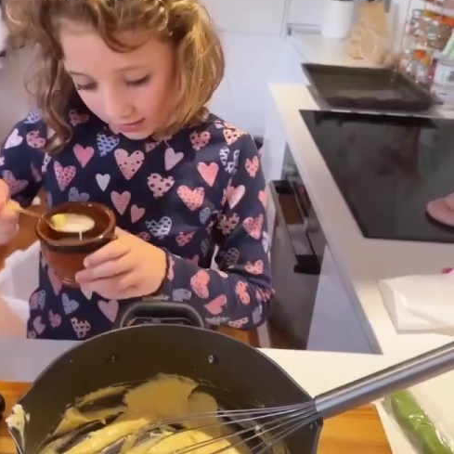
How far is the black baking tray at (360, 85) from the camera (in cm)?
174.6
